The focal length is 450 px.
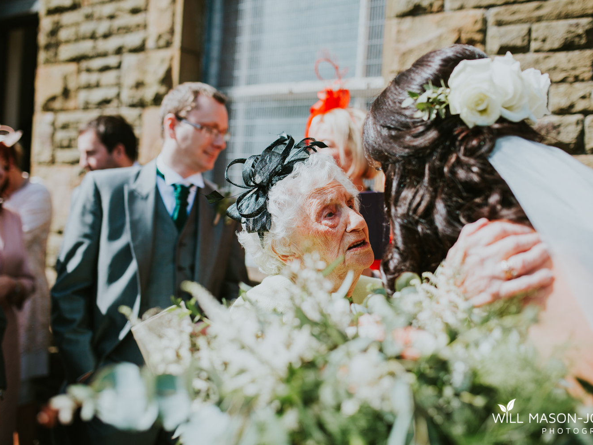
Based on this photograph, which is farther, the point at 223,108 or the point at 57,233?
the point at 57,233

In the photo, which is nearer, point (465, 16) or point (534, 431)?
point (534, 431)

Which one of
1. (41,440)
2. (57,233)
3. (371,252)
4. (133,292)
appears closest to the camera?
(371,252)

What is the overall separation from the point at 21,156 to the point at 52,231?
1.31 m

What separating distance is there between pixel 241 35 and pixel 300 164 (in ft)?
9.85

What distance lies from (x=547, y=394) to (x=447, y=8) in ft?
9.54

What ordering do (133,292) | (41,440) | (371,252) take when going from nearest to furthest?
(371,252) < (133,292) < (41,440)

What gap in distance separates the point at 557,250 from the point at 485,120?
16.7 inches

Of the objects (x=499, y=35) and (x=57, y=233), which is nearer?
(x=499, y=35)

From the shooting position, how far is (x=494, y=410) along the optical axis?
0.83m

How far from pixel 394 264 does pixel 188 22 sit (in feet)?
11.7

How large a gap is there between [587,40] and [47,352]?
4256 mm

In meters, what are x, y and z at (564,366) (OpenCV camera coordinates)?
(0.48, 0.26, 0.79)

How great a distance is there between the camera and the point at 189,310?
124cm

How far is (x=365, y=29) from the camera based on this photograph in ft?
12.0

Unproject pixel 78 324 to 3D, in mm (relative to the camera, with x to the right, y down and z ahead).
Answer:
(-1230, 574, 2565)

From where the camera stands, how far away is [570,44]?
2.67 m

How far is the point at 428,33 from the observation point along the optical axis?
309 centimetres

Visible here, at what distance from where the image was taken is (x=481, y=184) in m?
1.24

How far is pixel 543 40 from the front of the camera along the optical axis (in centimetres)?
273

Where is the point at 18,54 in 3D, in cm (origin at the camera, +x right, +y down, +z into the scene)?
(-380, -230, 623)

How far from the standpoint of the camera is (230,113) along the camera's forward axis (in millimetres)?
4411

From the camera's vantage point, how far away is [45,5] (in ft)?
16.1
